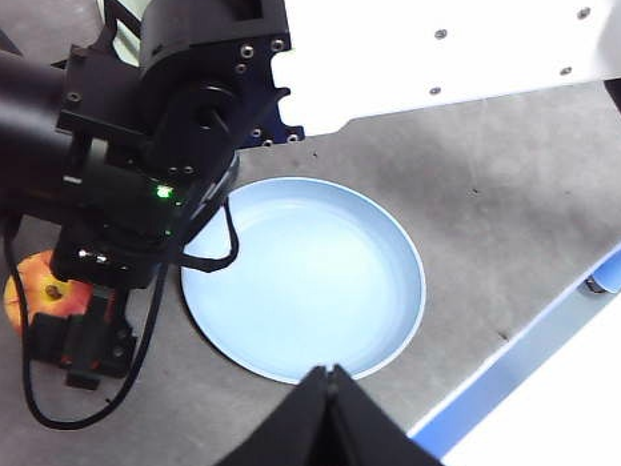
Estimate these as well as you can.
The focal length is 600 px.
Operator: Please report the distance between the lens and the plate at pixel (305, 276).
Robot: 0.501 meters
Operator: Of the spot at (440, 381) and the apple at pixel (40, 297), which has the smaller depth?
Robot: The apple at pixel (40, 297)
Operator: What's the z-distance of the spot at (475, 163) from the camera?
Robot: 0.621 meters
Operator: what is distance between the spot at (440, 381) and the plate at pixel (305, 276)
Robot: 0.137 meters
Operator: Which is nearer in depth, the spot at (299, 324) or the spot at (57, 73)?
Robot: The spot at (57, 73)
